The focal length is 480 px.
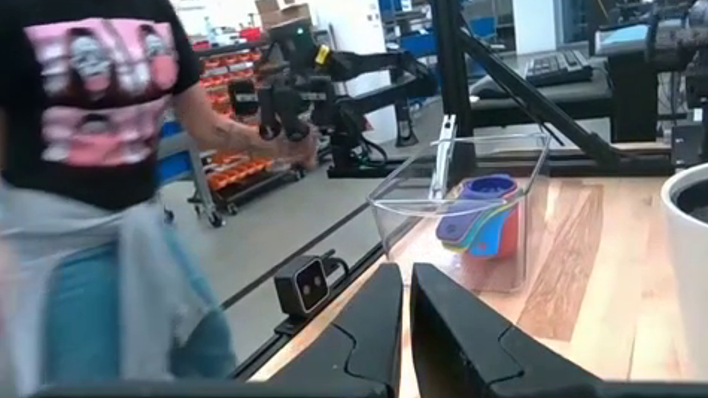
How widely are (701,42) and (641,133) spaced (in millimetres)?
554

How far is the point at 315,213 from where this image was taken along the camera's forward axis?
10.325 ft

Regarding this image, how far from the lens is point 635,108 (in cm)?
97.6

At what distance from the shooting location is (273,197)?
368.6cm

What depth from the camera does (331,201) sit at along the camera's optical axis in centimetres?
332.8

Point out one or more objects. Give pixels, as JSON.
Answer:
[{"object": "person", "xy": [72, 125]}]

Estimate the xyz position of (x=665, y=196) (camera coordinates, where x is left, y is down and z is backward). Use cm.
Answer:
(-17.4, -0.2, -26.6)

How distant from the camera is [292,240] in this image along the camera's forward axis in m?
2.791

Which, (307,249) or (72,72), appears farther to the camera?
(307,249)

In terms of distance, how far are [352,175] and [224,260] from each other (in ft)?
6.426

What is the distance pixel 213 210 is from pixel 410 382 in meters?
3.219

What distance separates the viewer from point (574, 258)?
487mm

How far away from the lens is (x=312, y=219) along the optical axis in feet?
10.024

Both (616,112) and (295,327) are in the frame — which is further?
(616,112)

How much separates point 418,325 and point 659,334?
1.140 ft

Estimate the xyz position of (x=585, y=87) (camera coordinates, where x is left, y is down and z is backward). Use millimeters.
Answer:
(-517, -250, -1075)

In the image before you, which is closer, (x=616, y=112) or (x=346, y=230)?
(x=616, y=112)

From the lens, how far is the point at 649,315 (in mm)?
380
